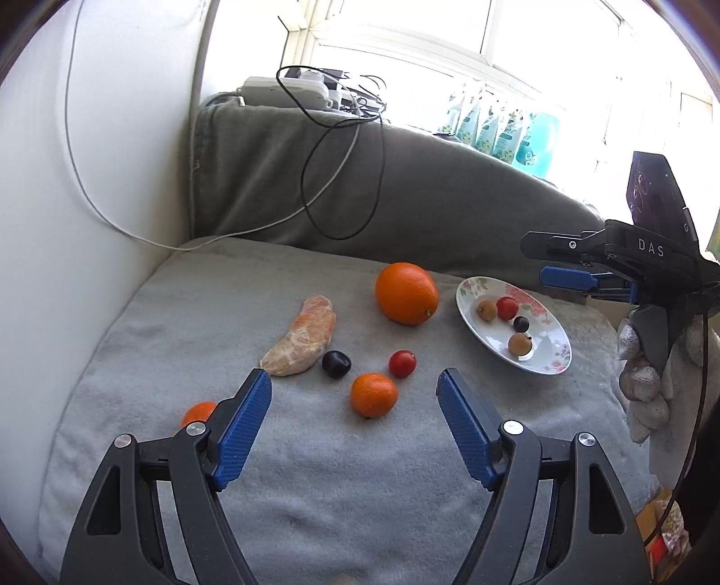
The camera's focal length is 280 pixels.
1. Pixel (x=416, y=98) — depth in inches?
Approx. 26.6 inches
2. Give me the range from the camera to pixel (x=292, y=349). Answer in inches.
Approx. 8.7 inches
3. Estimate how far from the lens pixel (x=442, y=191) is. Answer in inches.
Approx. 13.9 inches
